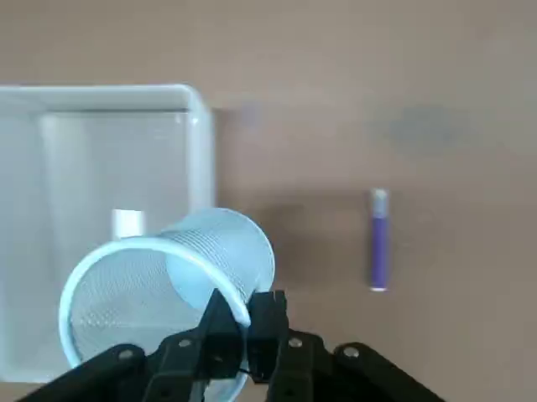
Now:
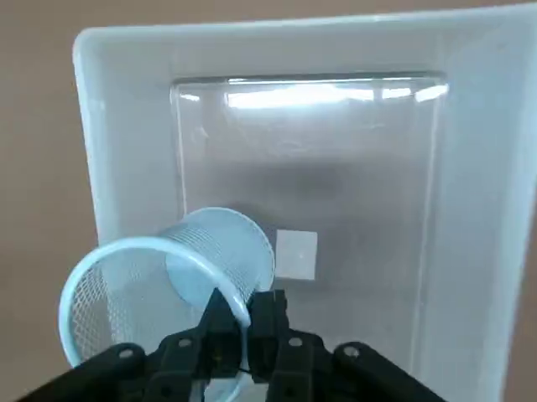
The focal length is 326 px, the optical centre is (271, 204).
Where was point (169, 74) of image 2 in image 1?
[36, 106]
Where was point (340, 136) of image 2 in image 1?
[150, 148]
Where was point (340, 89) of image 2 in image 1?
[147, 117]
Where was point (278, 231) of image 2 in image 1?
[116, 210]
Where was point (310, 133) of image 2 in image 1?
[131, 145]
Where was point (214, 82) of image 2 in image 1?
[69, 112]
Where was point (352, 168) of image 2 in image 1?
[159, 168]
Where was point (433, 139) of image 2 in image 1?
[207, 149]
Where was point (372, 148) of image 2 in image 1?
[171, 155]
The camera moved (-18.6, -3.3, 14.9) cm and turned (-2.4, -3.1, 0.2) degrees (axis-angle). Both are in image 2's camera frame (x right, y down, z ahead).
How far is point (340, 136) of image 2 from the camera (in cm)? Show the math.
Match in image 1: (150, 148)
Lens distortion: small
Corrected for the turn = (150, 148) rotated by (2.4, 3.1, -0.2) degrees = (169, 135)
Shift in x = 169 - 340 = -171 px
Pixels from centre = 169 - 271 = -102 px
Depth = (focal length * move right - pixels from centre * move ahead) / shift = (326 * (-18.6) - (-102) * 14.9) / (-171) = (-6063.6 - (-1519.8)) / (-171) = -4543.8 / (-171) = 26.6 cm
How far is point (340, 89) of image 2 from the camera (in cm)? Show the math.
Match in image 1: (147, 117)
Lens distortion: small
Corrected for the turn = (147, 117) rotated by (2.4, 3.1, -0.2) degrees = (165, 104)
Shift in x = 165 - 340 = -175 px
Pixels from centre = 165 - 271 = -106 px
Depth = (focal length * move right - pixels from centre * move ahead) / shift = (326 * (-18.6) - (-106) * 14.9) / (-175) = (-6063.6 - (-1579.4)) / (-175) = -4484.2 / (-175) = 25.6 cm
